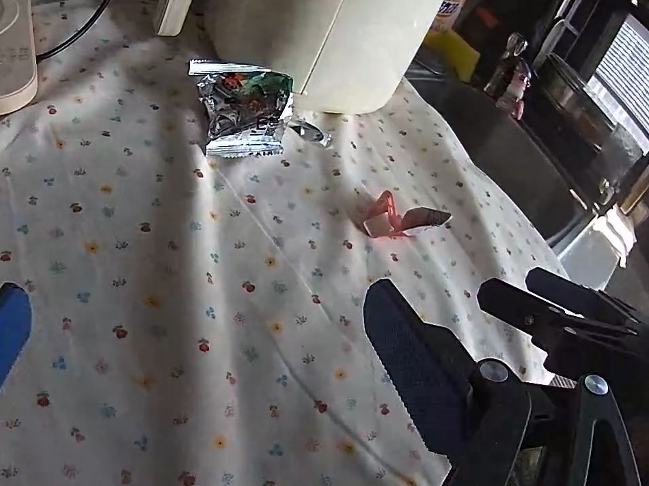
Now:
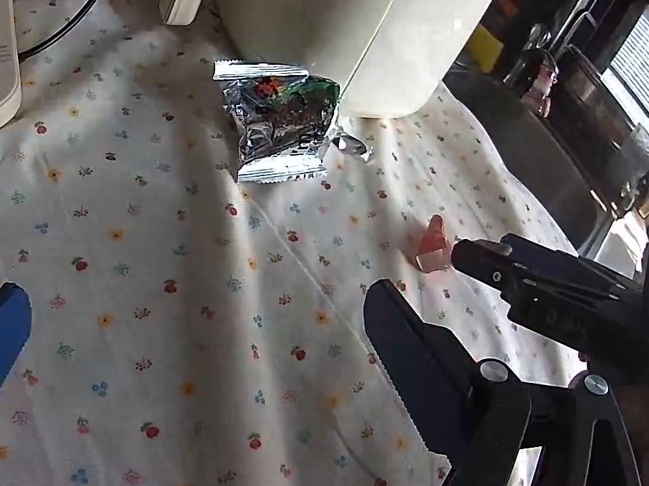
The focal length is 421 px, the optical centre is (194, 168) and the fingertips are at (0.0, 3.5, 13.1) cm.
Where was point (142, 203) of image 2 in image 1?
[128, 167]
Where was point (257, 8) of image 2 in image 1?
[234, 21]
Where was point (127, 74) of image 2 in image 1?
[123, 74]
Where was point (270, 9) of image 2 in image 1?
[243, 21]
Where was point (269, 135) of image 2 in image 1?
[235, 120]
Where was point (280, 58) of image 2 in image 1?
[249, 61]
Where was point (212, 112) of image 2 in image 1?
[190, 103]
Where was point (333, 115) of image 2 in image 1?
[287, 103]
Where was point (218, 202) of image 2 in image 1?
[188, 167]
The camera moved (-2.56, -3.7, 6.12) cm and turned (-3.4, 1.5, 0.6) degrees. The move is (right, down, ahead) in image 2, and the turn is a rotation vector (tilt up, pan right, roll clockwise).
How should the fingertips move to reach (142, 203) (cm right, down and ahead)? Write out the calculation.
In image 1: (128, 167)
Lens distortion: small
Corrected for the turn = (128, 167) rotated by (3.4, -1.5, -0.6) degrees = (116, 143)
Parallax in y = 143 - 203 = -60 px
Pixels from centre = 143 - 168 = -25 px
Depth = (focal length * move down - pixels from centre * move ahead) / parallax = (421 * (-3.7) - (-25) * 6.12) / (-60) = (-1557.7 - (-153)) / (-60) = -1404.7 / (-60) = 23.4 cm
Right of the camera = (x - centre x) * depth / focal length = (142 - 194) * 23.4 / 421 = -2.9 cm
Down from the camera = (y - centre y) * depth / focal length = (203 - 168) * 23.4 / 421 = 1.9 cm
Offset = (right, down, depth) - fingertips = (-2.9, 1.9, 23.4) - (0.0, 3.5, 13.1) = (-2.9, -1.6, 10.3) cm
Between the fingers? no
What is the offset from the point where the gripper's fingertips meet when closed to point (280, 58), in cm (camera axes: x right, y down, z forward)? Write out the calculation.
In image 1: (249, 61)
Lens distortion: small
Corrected for the turn = (249, 61) rotated by (3.4, -1.5, -0.6) degrees = (237, 34)
Parallax in x = 237 - 280 = -43 px
Pixels from centre = 237 - 194 = 43 px
Depth = (focal length * move right - pixels from centre * move ahead) / parallax = (421 * (-2.56) - 43 * 6.12) / (-43) = (-1077.76 - 263.16) / (-43) = -1340.92 / (-43) = 31.2 cm
Right of the camera: about 6.6 cm
Down from the camera: about -8.5 cm
Offset = (right, down, depth) - fingertips = (6.6, -8.5, 31.2) - (0.0, 3.5, 13.1) = (6.6, -12.0, 18.1) cm
Between the fingers? no
